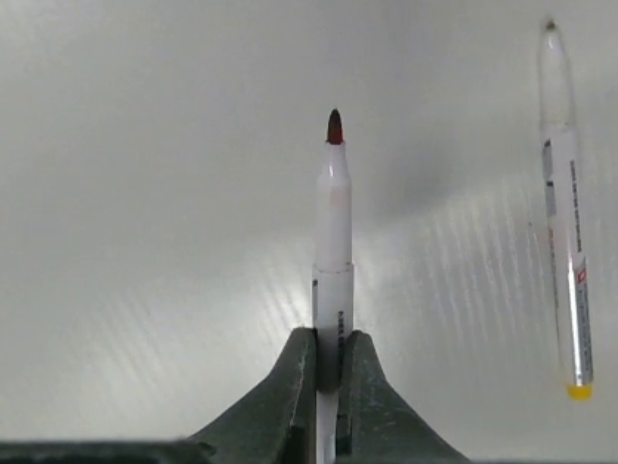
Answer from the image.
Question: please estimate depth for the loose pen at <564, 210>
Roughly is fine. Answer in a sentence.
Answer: The loose pen at <564, 210> sits 18 centimetres from the camera.

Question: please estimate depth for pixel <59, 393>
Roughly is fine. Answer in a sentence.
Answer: Pixel <59, 393> sits 21 centimetres from the camera.

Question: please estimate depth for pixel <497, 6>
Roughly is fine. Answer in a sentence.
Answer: Pixel <497, 6> sits 17 centimetres from the camera.

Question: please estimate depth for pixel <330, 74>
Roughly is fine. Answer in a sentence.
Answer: Pixel <330, 74> sits 17 centimetres from the camera.

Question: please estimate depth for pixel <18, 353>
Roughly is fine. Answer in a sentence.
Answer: Pixel <18, 353> sits 20 centimetres from the camera.

